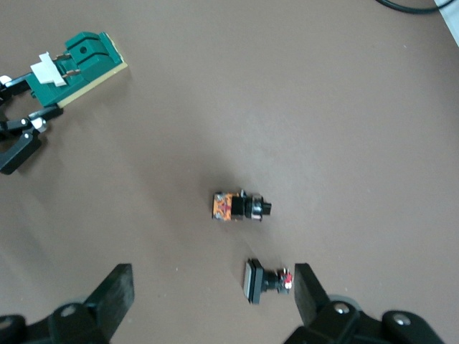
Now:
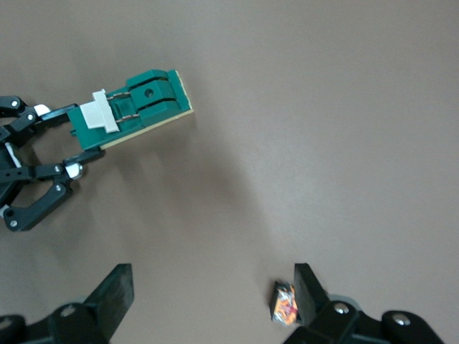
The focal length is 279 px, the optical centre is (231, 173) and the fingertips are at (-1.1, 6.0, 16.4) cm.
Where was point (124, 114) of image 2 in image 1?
[68, 70]
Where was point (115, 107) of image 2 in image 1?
[60, 67]
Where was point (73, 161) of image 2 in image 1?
[36, 116]
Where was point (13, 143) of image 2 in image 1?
out of view
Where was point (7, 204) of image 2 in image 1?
out of view
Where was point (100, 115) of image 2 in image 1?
[48, 71]
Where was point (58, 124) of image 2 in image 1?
[21, 91]
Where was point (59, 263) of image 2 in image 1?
[42, 205]
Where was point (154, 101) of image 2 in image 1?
[88, 55]
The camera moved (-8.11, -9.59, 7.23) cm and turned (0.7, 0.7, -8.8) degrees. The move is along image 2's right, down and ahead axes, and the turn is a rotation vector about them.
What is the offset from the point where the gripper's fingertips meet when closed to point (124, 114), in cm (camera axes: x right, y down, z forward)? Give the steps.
In image 1: (68, 70)
Lens distortion: small
Corrected for the turn = (68, 70) rotated by (-0.7, -0.7, 8.8) degrees = (82, 49)
Shift in y = 49 - 114 = -65 px
Pixels from centre = 49 - 173 = -124 px
Depth = (focal length × move down - pixels from centre × move ahead) / shift = (279 × (-9.59) - (-124) × 7.23) / (-65) = (-2675.61 - (-896.52)) / (-65) = -1779.09 / (-65) = 27.4 cm
Right of the camera = (x - centre x) × depth / focal length = (124 - 231) × 27.4 / 279 = -10.5 cm
Down from the camera = (y - centre y) × depth / focal length = (114 - 173) × 27.4 / 279 = -5.8 cm
Offset = (right, down, depth) - fingertips = (-10.5, -5.8, 27.4) - (-1.1, 6.0, 16.4) = (-9.4, -11.8, 11.0) cm
If I closed now, would that point be between the fingertips? no
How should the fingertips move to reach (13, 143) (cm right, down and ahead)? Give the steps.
In image 1: out of view, so can't triangulate
Depth ≈ 27.6 cm
Right of the camera ≈ -21.9 cm
Down from the camera ≈ -3.0 cm
Offset = (right, down, depth) - fingertips = (-21.9, -3.0, 27.6) - (-1.1, 6.0, 16.4) = (-20.8, -9.0, 11.2) cm
If I closed now, would that point be between the fingertips? no
